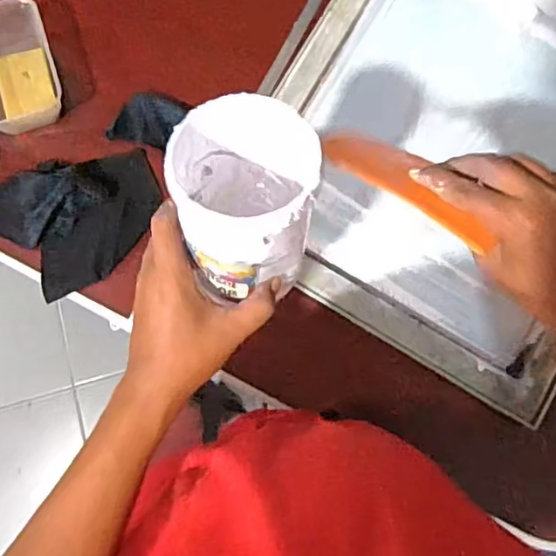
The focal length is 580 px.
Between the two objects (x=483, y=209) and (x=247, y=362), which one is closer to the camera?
(x=483, y=209)

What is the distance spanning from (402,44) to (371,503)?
61.4 centimetres

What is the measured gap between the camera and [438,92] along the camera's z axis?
2.539 ft

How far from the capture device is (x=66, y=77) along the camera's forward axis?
0.749 meters

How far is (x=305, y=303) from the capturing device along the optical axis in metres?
0.791

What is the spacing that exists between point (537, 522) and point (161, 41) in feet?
2.554

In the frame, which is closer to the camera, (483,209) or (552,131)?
(483,209)

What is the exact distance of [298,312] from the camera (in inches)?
31.04

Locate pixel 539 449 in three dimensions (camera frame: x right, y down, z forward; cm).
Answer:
(30.5, 19.4, 73.9)

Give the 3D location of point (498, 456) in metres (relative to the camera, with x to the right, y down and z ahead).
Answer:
(0.262, 0.205, 0.751)

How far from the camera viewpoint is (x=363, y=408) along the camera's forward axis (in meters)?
0.790

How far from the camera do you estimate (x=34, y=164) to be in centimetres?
73.9

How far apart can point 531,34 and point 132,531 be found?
0.757 meters

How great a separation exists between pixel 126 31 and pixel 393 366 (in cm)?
58.4

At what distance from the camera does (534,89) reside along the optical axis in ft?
2.534

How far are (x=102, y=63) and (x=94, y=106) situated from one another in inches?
2.47

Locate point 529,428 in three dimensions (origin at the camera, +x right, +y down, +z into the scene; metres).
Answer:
(0.295, 0.170, 0.740)

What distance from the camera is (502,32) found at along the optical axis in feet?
2.545

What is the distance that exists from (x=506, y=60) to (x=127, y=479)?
0.705 metres

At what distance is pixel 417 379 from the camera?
77.8 cm

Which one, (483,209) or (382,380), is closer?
(483,209)
